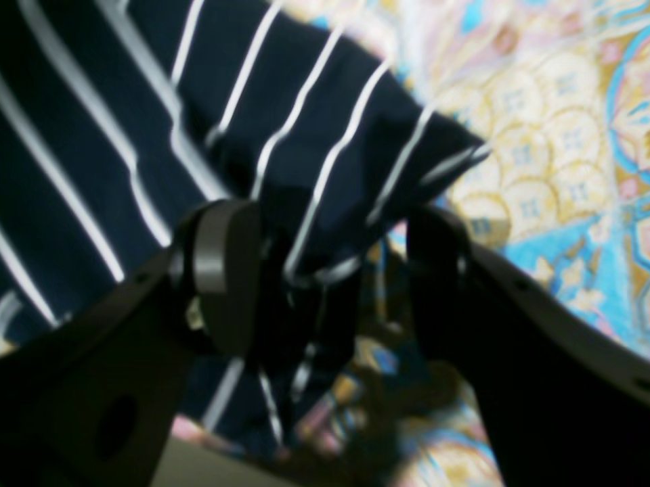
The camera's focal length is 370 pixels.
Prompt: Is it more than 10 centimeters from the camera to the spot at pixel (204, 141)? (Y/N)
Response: Y

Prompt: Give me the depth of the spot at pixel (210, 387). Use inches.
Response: 7.8 inches

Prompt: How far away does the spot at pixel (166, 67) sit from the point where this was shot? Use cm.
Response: 17.4 centimeters

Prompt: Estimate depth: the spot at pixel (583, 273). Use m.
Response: 0.209 meters

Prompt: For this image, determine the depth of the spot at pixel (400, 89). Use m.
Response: 0.180 meters

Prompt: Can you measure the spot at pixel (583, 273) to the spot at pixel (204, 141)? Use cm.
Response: 21.7 centimeters

